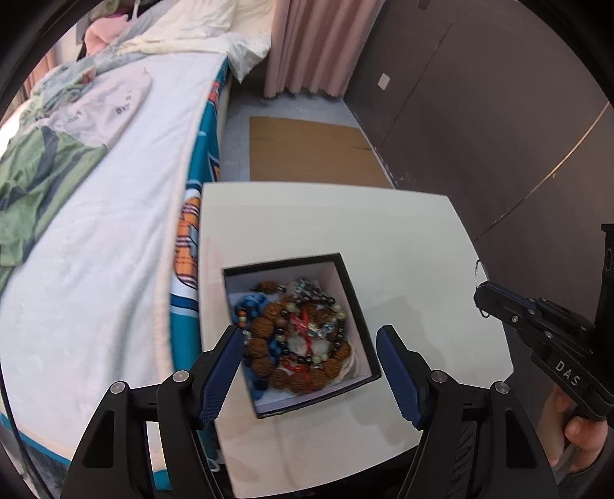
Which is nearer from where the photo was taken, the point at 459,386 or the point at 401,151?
the point at 459,386

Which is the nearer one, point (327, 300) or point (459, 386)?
point (459, 386)

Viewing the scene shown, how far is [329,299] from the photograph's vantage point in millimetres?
204

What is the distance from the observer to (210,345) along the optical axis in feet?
0.653

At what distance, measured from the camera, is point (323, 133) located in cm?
117.7

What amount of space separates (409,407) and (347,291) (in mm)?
136

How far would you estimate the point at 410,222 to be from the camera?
0.343 m

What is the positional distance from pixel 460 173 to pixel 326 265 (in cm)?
81.4

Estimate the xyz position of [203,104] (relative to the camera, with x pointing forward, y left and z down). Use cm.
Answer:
(37.7, 22.4, -34.4)

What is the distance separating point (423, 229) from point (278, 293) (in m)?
0.259

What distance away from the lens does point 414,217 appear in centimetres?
35.1

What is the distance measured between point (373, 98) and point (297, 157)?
685mm

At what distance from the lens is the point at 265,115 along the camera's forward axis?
3.739 ft

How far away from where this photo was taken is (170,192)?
258 millimetres

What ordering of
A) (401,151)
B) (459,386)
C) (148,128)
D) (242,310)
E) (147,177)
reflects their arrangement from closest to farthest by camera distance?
1. (459,386)
2. (242,310)
3. (147,177)
4. (148,128)
5. (401,151)

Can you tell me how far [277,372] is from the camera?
0.190 m

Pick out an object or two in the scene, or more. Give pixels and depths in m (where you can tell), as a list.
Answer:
- white table (326, 215): 0.305 m
- hoop (478, 267)
- dark wall (480, 115): 0.541 m
- bed (96, 230)
- black jewelry box (354, 304): 0.195 m

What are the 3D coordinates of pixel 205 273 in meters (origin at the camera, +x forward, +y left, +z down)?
(0.229, 0.107, 0.007)
